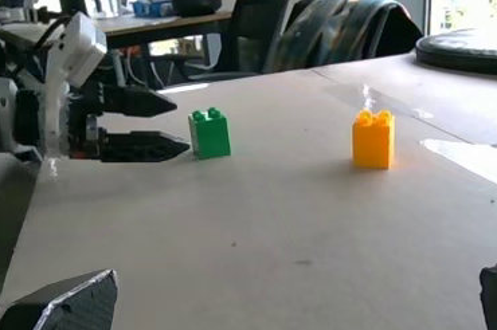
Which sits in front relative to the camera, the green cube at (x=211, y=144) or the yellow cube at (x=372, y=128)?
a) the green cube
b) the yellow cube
b)
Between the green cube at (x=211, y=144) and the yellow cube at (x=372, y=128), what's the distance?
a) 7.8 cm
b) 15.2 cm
b)
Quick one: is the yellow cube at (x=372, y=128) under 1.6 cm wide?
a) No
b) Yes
a)
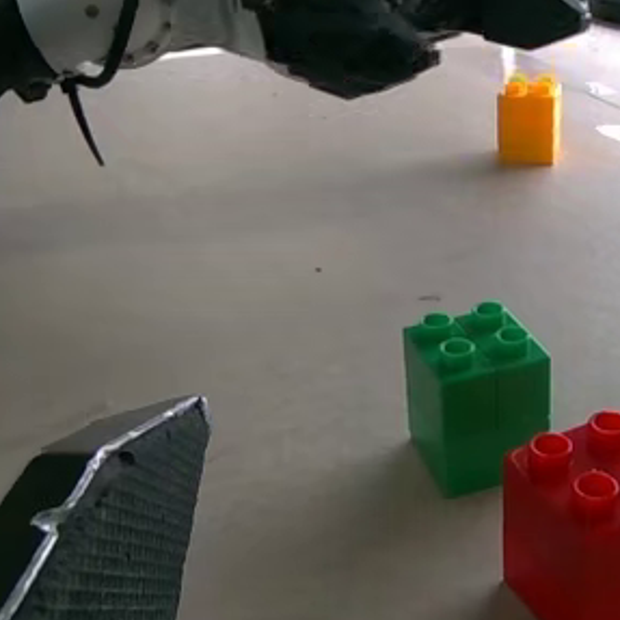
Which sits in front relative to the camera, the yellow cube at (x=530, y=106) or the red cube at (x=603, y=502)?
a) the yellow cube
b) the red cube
b)
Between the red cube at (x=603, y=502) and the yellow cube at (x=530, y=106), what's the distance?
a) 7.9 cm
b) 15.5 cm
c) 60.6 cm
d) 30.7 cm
d)
